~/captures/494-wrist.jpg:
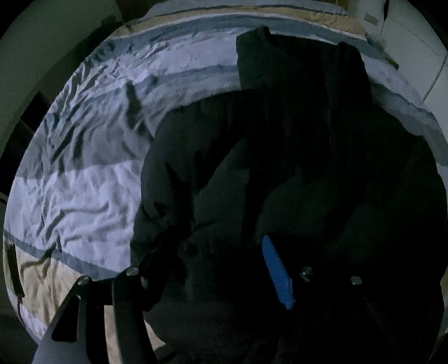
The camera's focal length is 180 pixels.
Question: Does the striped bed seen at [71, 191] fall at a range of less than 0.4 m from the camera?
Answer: Yes

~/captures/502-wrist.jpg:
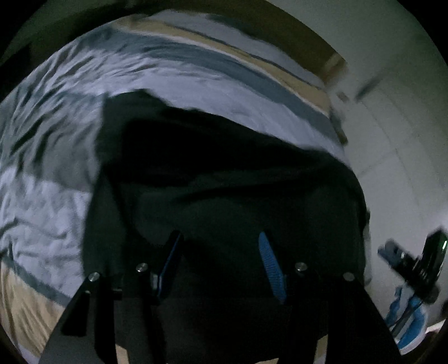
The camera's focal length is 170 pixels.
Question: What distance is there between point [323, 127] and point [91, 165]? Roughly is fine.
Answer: 1.11 m

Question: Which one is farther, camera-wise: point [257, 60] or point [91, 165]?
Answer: Point [257, 60]

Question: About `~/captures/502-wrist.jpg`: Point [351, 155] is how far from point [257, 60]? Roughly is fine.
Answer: 1.30 m

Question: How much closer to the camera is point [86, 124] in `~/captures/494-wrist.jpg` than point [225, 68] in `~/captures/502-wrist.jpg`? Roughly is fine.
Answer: 0.32 m

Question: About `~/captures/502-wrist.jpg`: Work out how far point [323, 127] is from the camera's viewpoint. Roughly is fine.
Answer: 0.87 m

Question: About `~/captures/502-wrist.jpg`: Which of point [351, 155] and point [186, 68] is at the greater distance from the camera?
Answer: Point [351, 155]

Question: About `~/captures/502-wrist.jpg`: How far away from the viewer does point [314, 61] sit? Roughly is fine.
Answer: 1.05 m

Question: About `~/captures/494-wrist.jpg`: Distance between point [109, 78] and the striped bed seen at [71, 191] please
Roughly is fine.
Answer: 0.43 m

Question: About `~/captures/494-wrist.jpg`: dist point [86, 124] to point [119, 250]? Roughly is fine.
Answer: 0.34 m

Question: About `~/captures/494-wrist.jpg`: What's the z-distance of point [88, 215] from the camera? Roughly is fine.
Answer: 0.24 m

